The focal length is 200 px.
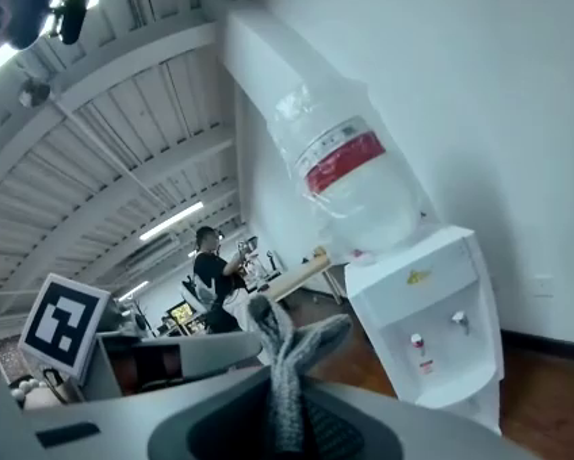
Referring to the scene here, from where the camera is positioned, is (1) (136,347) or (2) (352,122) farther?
(2) (352,122)

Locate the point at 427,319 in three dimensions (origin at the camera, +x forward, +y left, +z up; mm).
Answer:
(348, -292, -175)

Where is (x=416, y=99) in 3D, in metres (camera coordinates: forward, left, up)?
(0.677, -0.492, 0.523)

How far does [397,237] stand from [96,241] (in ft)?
13.439

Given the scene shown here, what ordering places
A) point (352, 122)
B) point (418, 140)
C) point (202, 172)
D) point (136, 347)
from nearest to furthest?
1. point (136, 347)
2. point (352, 122)
3. point (418, 140)
4. point (202, 172)

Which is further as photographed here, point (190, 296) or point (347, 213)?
point (190, 296)

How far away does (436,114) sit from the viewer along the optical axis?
0.639 meters

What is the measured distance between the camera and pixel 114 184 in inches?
83.00

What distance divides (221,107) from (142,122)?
91.0 cm

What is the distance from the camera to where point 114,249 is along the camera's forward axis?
10.359 ft

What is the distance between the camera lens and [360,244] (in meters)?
0.444

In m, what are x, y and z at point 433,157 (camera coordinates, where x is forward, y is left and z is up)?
(0.738, -0.595, 0.315)

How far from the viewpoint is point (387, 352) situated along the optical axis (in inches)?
14.55

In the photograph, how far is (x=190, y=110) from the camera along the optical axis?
2044mm

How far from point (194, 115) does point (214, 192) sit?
1643 millimetres

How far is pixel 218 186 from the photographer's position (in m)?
3.666

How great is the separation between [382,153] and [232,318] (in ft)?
5.964

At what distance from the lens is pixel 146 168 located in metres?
2.213

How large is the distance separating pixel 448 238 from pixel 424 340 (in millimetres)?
226

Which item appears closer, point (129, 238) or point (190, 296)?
point (190, 296)

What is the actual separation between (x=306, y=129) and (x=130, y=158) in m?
2.534

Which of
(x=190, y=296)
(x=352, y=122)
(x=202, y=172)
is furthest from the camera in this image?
(x=202, y=172)

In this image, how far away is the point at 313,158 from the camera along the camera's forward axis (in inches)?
16.97
